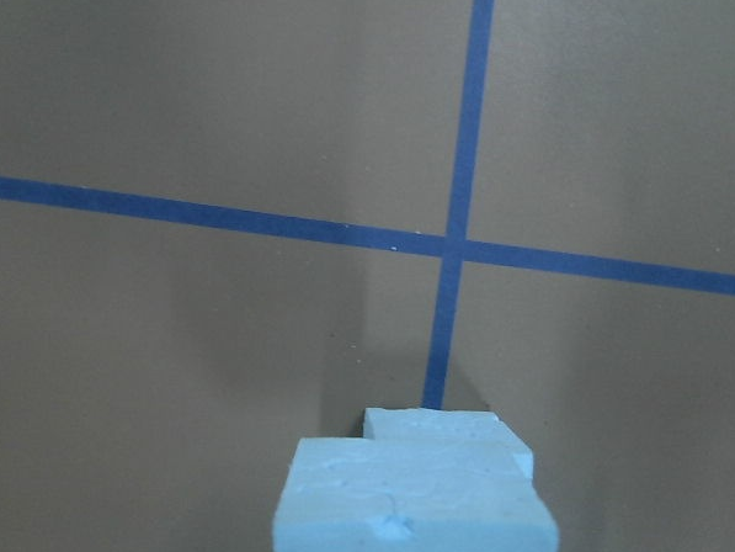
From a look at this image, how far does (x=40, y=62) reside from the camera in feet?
0.827

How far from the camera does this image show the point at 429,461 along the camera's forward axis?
0.163 metres

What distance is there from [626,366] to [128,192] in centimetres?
24.9

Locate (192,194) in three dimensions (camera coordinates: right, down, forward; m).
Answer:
(-0.079, -0.037, 0.260)

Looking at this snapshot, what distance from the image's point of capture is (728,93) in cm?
27.8

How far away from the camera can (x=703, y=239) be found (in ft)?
0.918

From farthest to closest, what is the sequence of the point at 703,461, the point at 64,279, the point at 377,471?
the point at 703,461 > the point at 64,279 > the point at 377,471

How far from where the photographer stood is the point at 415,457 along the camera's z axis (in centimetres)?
16.6

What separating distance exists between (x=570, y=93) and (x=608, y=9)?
0.143ft

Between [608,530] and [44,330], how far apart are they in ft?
0.934

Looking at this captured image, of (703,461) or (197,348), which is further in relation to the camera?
(703,461)

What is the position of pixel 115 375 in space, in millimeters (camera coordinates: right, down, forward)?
(-115, 45, 260)

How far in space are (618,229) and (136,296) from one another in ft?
0.751

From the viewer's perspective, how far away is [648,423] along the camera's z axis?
28.1cm

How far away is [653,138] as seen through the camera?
0.905 feet

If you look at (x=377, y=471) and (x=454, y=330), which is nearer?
(x=377, y=471)

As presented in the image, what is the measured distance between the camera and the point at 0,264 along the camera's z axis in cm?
25.4

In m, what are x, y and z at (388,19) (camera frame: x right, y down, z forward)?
(0.010, -0.118, 0.264)

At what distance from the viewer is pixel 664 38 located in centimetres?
27.5

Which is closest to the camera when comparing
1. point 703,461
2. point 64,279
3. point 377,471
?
point 377,471

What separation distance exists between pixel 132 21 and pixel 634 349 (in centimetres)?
27.9

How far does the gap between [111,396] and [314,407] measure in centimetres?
9.3

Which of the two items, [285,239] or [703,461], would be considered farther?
[703,461]
